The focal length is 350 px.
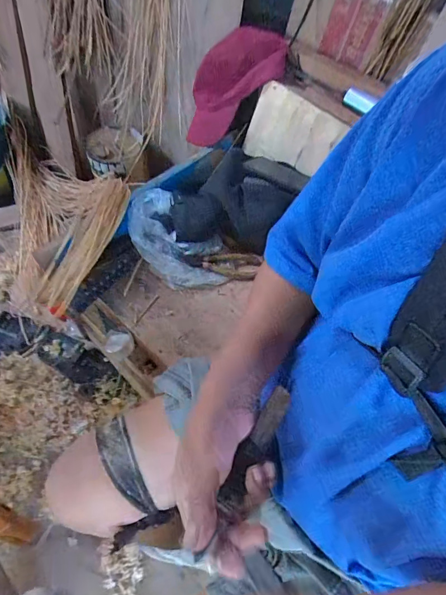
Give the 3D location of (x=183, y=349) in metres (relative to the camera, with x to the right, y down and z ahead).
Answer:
(-0.069, 0.090, 0.610)

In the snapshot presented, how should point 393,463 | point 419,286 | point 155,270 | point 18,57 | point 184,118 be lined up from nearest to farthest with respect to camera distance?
1. point 419,286
2. point 393,463
3. point 155,270
4. point 184,118
5. point 18,57

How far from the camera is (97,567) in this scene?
26.32 inches

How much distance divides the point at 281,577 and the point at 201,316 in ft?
1.306

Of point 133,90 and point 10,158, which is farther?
point 10,158

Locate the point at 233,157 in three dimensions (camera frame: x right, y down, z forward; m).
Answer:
(0.022, -0.295, 0.748)

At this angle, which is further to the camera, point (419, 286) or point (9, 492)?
point (9, 492)

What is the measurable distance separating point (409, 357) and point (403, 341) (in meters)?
0.011

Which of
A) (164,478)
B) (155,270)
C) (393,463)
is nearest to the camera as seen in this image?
(393,463)

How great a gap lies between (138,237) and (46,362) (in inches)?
17.17

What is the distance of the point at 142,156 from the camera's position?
98.5cm

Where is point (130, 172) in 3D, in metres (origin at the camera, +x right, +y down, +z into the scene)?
(-0.263, -0.356, 1.008)

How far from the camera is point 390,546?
0.287m

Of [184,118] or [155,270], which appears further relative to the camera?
[184,118]

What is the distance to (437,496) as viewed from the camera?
0.255 metres

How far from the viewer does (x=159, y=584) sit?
2.172 ft

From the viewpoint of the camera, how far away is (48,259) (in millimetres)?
618

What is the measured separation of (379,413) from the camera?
27.6cm

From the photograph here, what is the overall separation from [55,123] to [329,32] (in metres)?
0.981

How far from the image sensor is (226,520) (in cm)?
28.8

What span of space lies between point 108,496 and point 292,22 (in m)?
0.898

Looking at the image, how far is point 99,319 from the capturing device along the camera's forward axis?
71.9 centimetres

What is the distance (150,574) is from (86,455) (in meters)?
0.417
